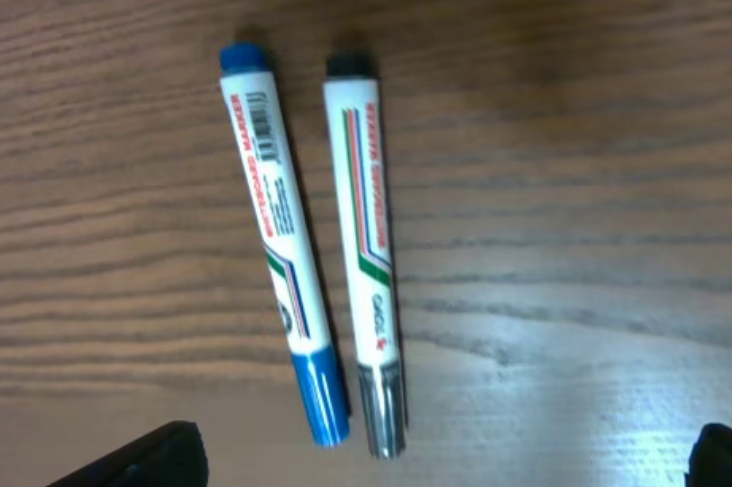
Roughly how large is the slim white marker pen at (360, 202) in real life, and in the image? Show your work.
Actual size ≈ 13.7 cm
Endpoints: (348, 55), (381, 458)
Size in the image = √((381 - 348)² + (458 - 55)²) = 404 px
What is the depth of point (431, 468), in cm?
20.4
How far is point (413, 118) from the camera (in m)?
0.16
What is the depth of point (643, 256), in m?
0.17
